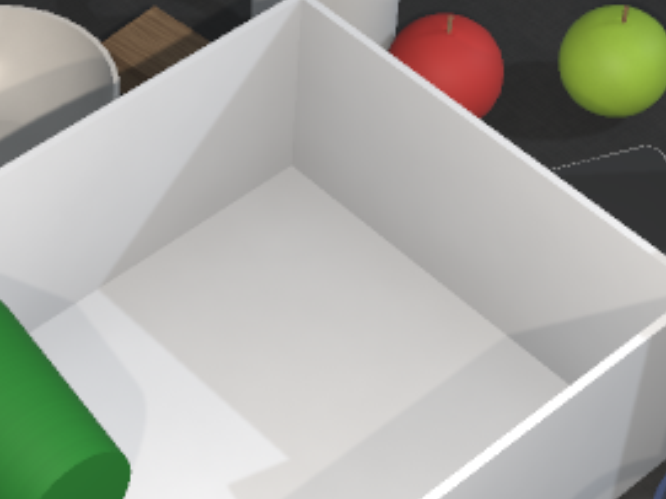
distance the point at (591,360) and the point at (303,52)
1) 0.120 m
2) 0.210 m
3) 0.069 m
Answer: 2
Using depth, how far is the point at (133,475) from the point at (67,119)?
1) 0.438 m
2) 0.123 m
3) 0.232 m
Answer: 3
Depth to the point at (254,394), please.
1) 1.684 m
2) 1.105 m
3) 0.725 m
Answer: 2
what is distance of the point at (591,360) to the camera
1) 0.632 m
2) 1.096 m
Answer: 2
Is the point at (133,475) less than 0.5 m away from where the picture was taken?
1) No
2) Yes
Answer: 1
